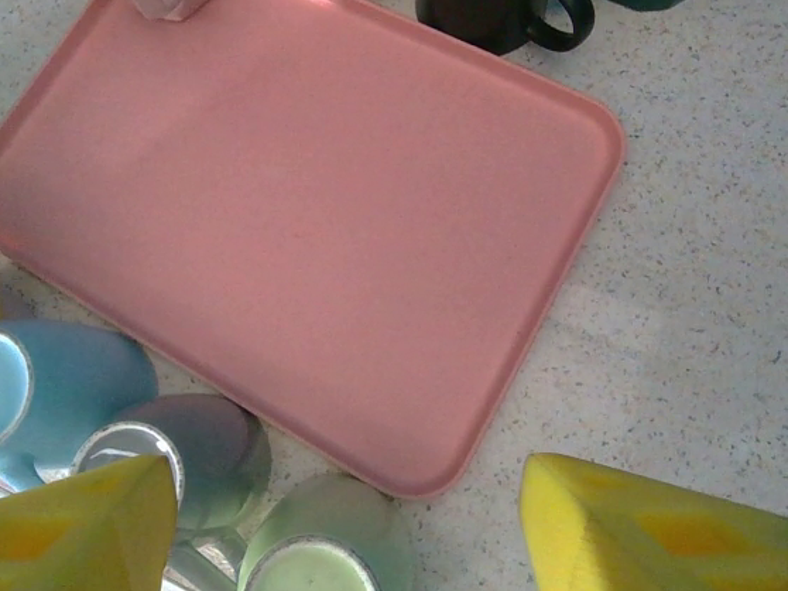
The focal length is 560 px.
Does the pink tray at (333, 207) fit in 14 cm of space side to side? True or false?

False.

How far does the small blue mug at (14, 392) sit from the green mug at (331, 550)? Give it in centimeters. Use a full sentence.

A string stretched from the green mug at (331, 550) to the small blue mug at (14, 392) would measure 15.4 cm.

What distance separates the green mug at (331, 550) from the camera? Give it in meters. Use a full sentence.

Looking through the camera, the green mug at (331, 550) is about 0.216 m away.

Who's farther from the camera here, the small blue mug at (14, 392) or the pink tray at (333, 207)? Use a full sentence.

Given the small blue mug at (14, 392) and the pink tray at (333, 207), the farther one from the lens is the pink tray.

